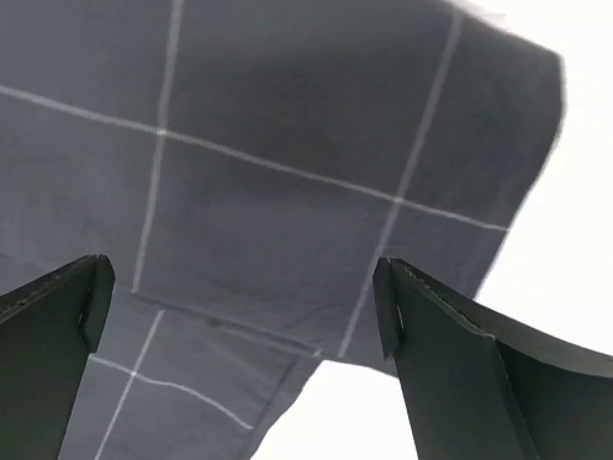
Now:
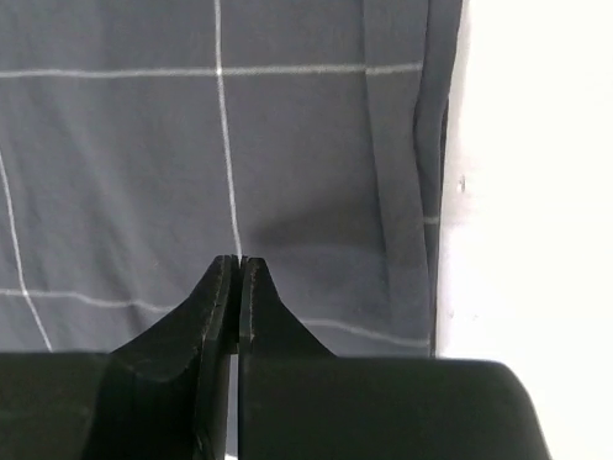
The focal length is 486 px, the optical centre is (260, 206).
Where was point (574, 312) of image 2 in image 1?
[508, 277]
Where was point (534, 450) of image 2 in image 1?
on the gripper
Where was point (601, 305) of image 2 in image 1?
[522, 269]
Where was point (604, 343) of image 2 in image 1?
[526, 295]
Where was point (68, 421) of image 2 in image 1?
on the gripper
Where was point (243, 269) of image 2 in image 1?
on the gripper
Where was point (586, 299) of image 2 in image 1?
[514, 266]
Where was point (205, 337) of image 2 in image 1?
on the gripper
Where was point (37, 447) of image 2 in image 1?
on the gripper
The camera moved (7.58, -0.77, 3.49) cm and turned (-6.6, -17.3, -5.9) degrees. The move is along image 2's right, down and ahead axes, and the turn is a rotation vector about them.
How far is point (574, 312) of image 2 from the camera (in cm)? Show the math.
Match in image 1: (508, 277)
Lens distortion: small
Without the rotation = (508, 277) rotated by (6.6, 17.3, 5.9) degrees = (720, 270)
Parallax in x = 720 − 574 = 146 px
Pixels from centre = 720 − 260 = 460 px
Depth = (focal length × move right − pixels from centre × move ahead) ÷ parallax = (486 × 7.58 − 460 × 3.49) ÷ 146 = (3683.88 − 1605.4) ÷ 146 = 2078.48 ÷ 146 = 14.2 cm
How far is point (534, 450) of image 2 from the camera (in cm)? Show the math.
Match in image 1: it moves with the camera, so can't triangulate
Estimated depth ≈ 3.0 cm
